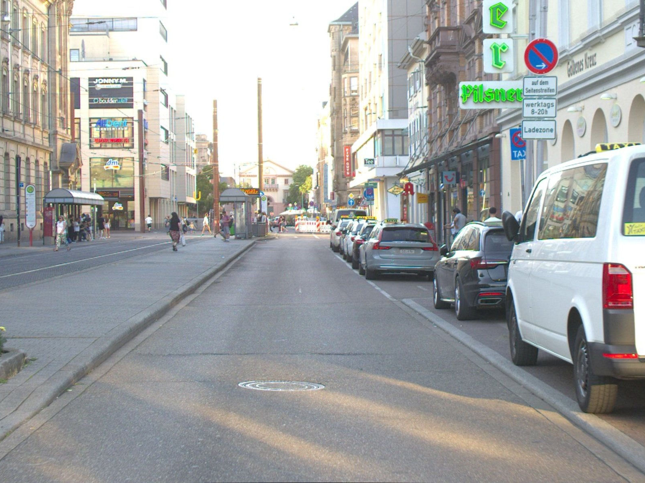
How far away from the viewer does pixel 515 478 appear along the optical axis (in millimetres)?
7752

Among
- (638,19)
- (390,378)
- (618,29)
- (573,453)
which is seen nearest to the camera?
(573,453)

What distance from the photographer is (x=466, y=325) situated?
18.1 meters

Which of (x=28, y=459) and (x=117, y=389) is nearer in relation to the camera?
(x=28, y=459)

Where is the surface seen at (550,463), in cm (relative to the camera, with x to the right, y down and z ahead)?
(136, 132, 828)

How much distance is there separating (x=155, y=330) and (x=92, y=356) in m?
3.86

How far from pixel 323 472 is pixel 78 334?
7729mm

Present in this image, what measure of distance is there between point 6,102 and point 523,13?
46231mm

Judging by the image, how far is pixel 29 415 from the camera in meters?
10.1

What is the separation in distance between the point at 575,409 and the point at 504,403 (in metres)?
0.66

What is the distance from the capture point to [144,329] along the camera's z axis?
17.0 meters

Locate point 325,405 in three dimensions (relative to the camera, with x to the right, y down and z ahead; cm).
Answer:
(3, 127, 1071)

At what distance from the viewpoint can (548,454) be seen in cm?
864

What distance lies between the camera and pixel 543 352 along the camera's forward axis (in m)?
13.4

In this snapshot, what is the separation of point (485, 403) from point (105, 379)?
11.7 feet

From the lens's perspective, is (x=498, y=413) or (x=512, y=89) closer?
(x=498, y=413)

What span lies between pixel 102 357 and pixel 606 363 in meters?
5.84

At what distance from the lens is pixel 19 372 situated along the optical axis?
1225 cm

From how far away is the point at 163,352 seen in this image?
14845 mm

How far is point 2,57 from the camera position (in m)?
79.3

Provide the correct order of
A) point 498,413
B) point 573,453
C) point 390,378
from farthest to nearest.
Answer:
1. point 390,378
2. point 498,413
3. point 573,453

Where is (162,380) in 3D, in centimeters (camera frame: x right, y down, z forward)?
(-143, 123, 1228)

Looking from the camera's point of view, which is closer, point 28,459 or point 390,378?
point 28,459
